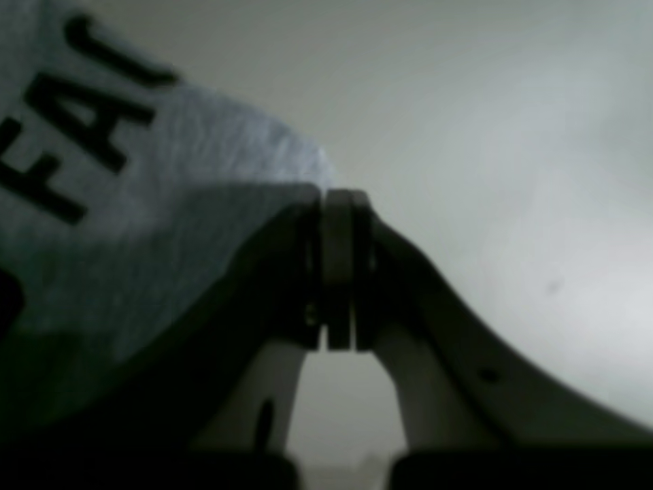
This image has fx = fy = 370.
the spot at (575, 249) camera depth = 14.0 cm.
depth of the spot at (481, 300) = 14.1 cm.
distance the spot at (50, 21) to the spot at (481, 300) = 16.7 cm.
straight-line distance the spot at (377, 20) to the spot at (583, 137) = 9.1 cm.
which nearer the spot at (50, 21) or the spot at (583, 137) = The spot at (50, 21).
estimated depth of the spot at (545, 116) = 13.9 cm.
the spot at (593, 389) z distance from camera = 14.0 cm.
the spot at (377, 20) z-depth = 13.6 cm.
